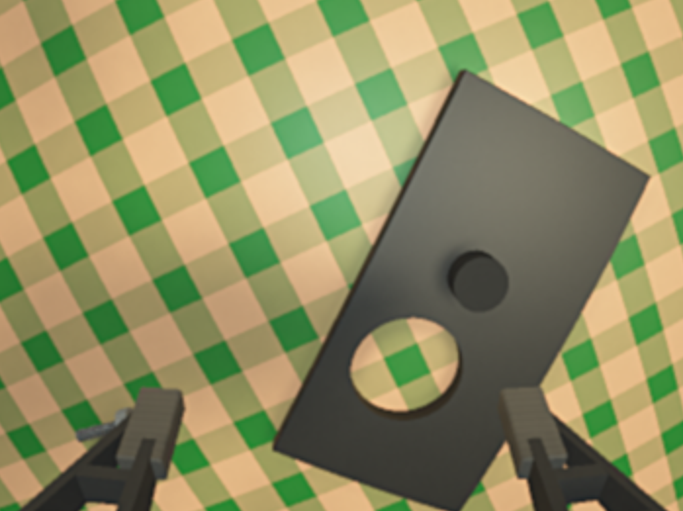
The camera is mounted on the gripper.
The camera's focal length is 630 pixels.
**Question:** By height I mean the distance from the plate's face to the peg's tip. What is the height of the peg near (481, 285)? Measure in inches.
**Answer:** 0.4 inches

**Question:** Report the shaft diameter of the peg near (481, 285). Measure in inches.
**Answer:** 0.7 inches

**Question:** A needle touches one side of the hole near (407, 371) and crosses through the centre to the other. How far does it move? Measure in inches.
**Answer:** 1.6 inches

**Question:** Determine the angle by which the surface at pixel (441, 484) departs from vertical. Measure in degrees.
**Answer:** 90°

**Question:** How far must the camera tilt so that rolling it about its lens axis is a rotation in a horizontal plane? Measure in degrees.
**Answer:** 14°

